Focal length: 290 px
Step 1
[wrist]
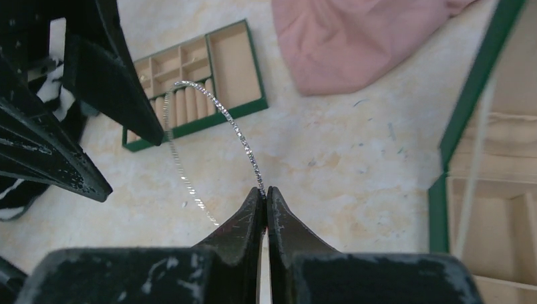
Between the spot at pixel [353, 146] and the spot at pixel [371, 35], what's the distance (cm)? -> 14.0
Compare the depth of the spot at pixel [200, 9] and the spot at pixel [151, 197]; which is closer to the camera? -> spot at pixel [151, 197]
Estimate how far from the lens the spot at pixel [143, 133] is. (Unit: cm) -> 20.6
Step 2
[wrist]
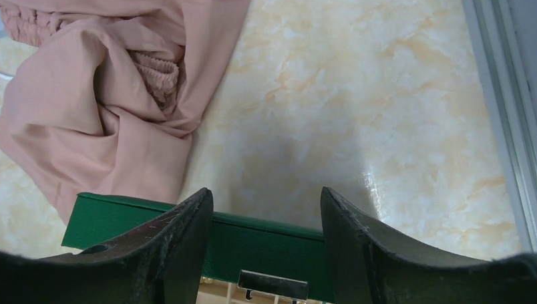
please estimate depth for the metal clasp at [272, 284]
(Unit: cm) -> 13.1
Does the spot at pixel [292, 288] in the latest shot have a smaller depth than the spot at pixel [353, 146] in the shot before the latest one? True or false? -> true
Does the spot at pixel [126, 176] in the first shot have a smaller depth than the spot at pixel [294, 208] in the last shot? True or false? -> false
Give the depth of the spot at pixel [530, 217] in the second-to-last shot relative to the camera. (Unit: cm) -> 24.2
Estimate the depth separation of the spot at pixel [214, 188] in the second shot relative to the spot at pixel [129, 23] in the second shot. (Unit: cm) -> 6.3
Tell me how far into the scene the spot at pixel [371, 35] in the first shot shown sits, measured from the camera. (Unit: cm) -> 35.1
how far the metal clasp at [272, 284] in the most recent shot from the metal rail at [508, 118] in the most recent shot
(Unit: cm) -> 34.6
